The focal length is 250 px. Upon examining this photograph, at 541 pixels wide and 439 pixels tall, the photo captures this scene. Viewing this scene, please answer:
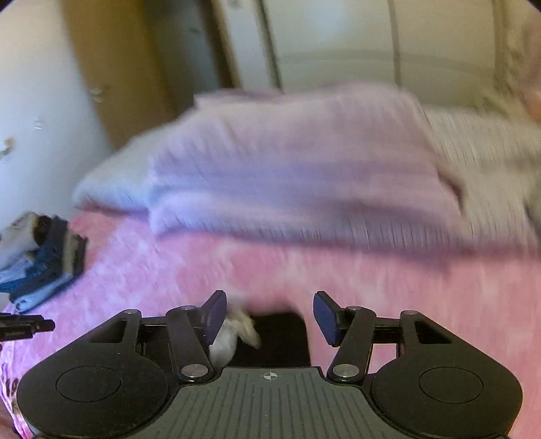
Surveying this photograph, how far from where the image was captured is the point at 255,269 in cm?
48.0

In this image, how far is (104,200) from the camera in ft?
2.699

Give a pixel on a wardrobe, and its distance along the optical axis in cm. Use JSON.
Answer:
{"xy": [340, 38], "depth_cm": 134.7}

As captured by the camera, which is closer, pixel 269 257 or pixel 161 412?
pixel 161 412

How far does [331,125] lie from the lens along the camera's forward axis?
15.64 inches

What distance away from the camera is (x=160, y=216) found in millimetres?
642

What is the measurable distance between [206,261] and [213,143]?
243 mm

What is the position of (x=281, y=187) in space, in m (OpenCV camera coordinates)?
(0.021, -0.060, 0.486)

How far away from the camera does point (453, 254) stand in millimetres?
406

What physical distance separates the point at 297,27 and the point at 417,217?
5.391 ft

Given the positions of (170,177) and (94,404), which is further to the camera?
(170,177)

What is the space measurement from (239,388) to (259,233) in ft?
1.634

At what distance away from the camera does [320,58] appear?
1.500 m

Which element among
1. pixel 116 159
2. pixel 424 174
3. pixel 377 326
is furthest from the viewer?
pixel 116 159

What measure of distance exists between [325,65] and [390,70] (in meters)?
0.433

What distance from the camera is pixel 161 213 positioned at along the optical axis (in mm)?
639

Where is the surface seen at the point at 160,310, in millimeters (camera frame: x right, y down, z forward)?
(-211, 171, 447)

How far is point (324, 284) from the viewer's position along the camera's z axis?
16.79 inches

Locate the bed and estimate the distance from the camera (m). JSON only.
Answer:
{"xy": [408, 289], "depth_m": 0.381}
